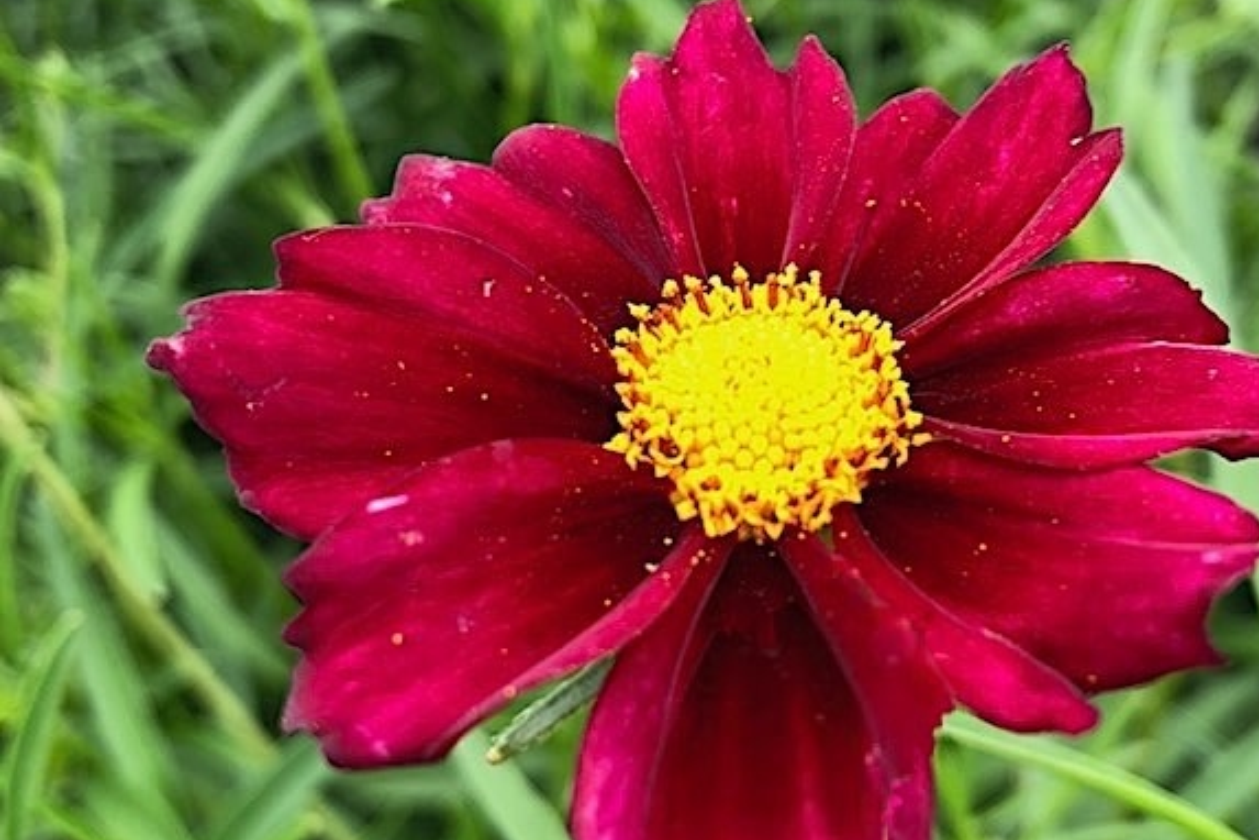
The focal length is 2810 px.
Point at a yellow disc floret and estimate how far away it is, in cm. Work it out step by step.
Pixel: (761, 401)
Opposite edges: (618, 370), (923, 436)
Size in pixels = √((923 − 618)² + (436 − 370)²) = 312 px
Real size ≈ 1.3 cm
Depth = focal length × real size ÷ size in pixels = 2810 × 1.3 ÷ 312 = 11.7 cm
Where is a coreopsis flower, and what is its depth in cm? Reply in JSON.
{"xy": [739, 478], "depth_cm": 11.8}
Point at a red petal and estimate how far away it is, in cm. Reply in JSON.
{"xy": [756, 808], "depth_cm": 11.0}
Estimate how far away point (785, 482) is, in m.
0.118
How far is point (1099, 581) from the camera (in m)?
0.111
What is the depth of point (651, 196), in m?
0.123
